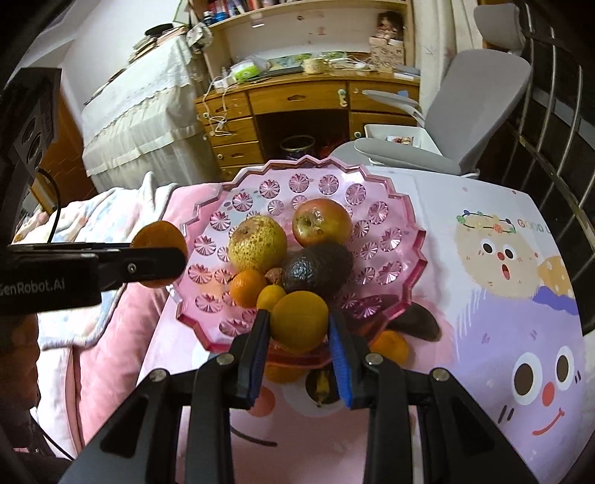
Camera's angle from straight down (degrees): 41
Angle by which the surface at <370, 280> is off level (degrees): 38
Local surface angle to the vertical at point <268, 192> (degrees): 46
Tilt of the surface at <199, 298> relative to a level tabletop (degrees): 46
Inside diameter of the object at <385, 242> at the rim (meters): 0.256
